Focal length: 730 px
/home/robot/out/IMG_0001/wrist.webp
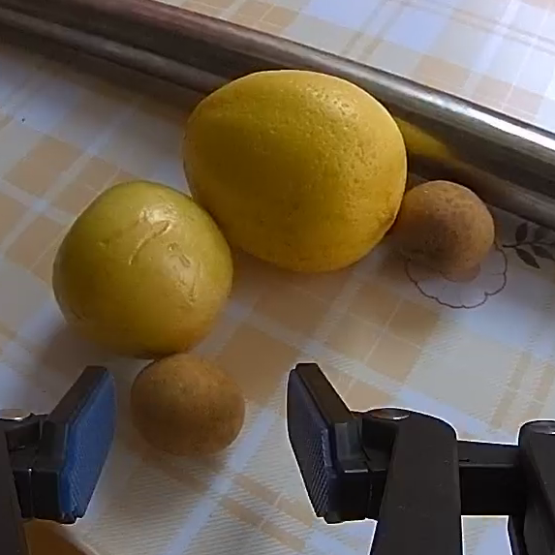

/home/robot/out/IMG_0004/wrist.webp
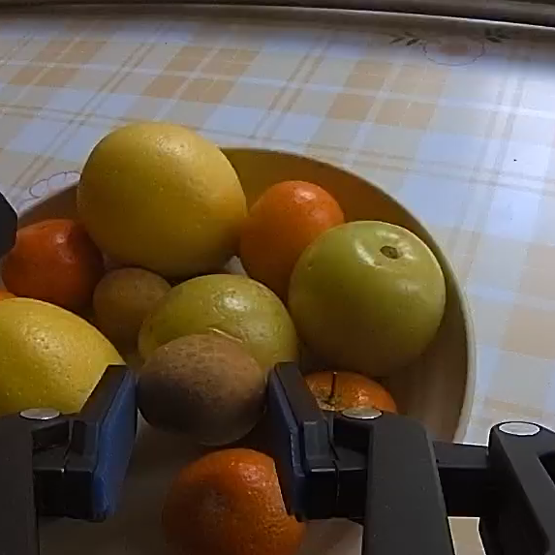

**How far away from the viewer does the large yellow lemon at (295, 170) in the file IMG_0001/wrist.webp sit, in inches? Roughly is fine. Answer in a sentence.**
Measured from the camera, the large yellow lemon at (295, 170) in the file IMG_0001/wrist.webp is 7 inches away.

